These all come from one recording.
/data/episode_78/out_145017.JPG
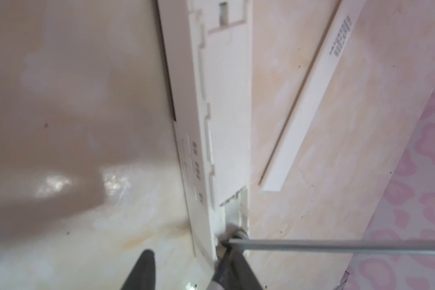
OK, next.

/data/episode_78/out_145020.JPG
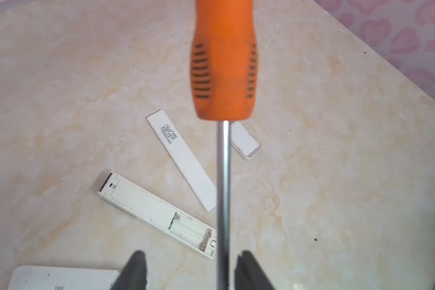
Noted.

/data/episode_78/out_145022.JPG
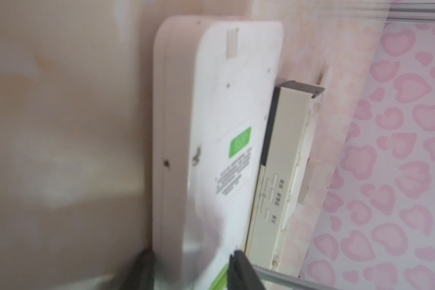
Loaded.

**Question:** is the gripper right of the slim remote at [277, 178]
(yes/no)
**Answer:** No

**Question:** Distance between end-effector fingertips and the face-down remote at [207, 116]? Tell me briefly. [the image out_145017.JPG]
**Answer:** 5.4cm away.

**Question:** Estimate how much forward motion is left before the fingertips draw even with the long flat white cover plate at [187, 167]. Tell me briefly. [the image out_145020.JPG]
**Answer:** Looks like 21.9cm.

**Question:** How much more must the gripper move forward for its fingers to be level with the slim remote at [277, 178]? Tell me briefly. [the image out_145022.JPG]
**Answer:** 6.8cm in the pointing direction.

